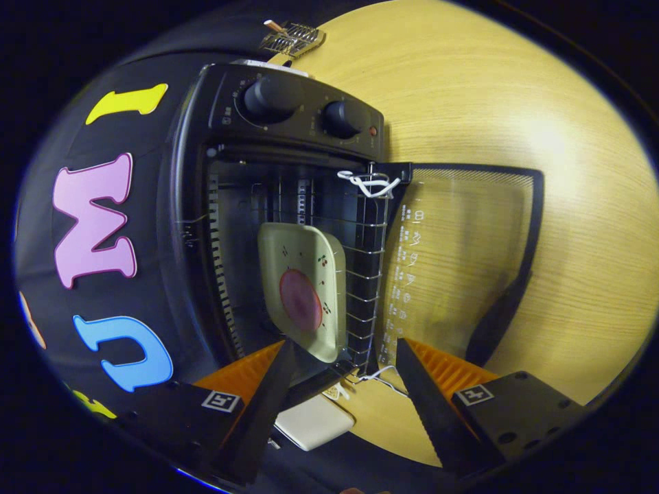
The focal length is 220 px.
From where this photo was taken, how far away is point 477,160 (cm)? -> About 15.3 centimeters.
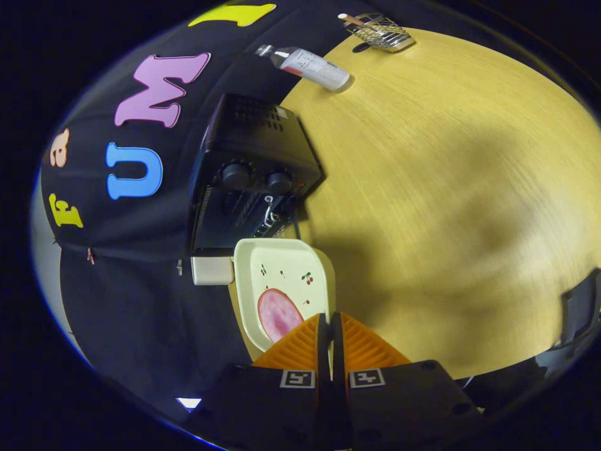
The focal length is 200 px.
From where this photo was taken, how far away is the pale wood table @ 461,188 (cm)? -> About 15.5 centimeters.
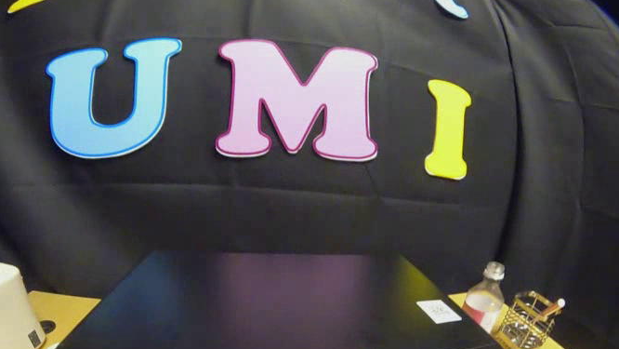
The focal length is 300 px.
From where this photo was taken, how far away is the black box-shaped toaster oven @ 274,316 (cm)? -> About 21.0 centimeters.
